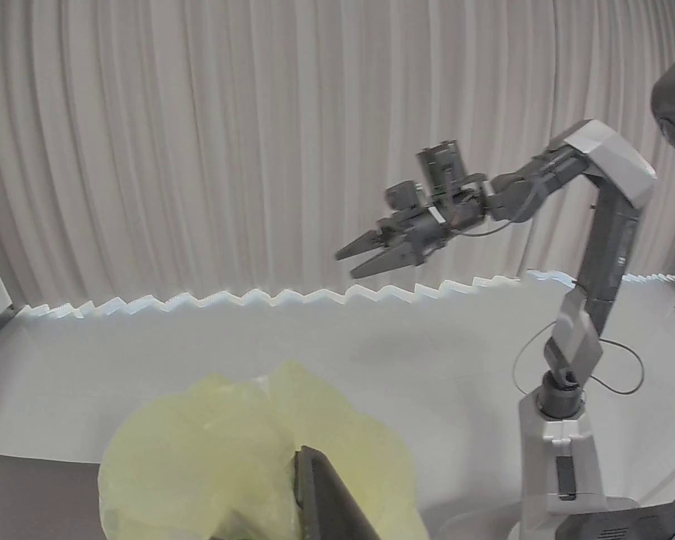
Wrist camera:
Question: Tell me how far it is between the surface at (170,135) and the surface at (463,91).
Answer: Approx. 1.36 m

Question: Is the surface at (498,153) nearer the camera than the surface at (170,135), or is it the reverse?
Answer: The surface at (170,135)

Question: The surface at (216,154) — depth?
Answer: Approx. 1.22 m

